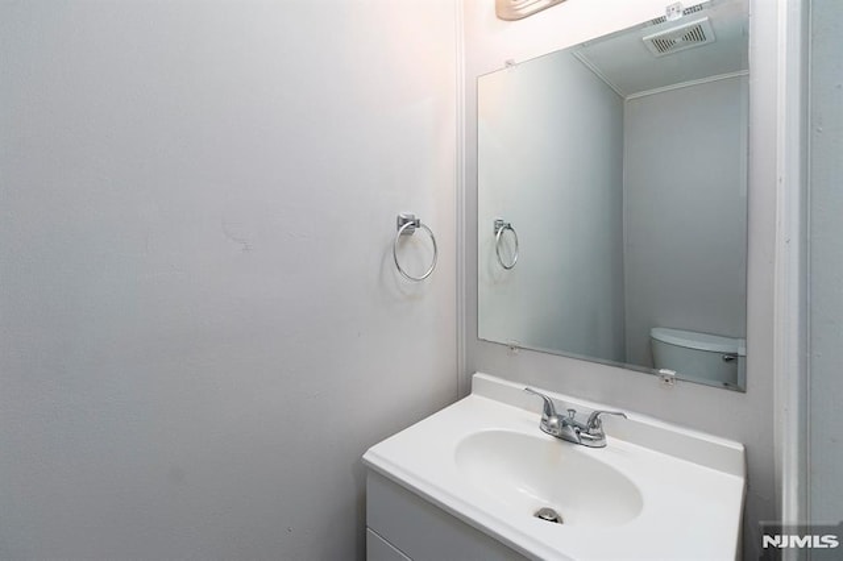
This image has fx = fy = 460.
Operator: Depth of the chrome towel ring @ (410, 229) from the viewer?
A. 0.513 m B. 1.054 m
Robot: B
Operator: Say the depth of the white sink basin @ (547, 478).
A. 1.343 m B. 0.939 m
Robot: B
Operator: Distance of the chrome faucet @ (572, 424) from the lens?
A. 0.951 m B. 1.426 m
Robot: A
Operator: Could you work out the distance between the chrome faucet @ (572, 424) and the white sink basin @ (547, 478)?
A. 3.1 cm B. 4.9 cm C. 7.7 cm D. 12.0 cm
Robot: D
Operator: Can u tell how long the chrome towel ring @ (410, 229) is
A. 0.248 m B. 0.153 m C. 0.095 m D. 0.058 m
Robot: B
